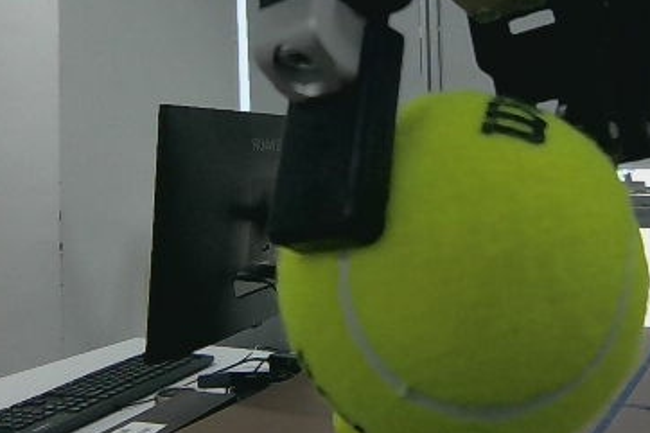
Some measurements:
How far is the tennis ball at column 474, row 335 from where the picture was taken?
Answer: 131 mm
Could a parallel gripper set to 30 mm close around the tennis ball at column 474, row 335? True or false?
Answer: False
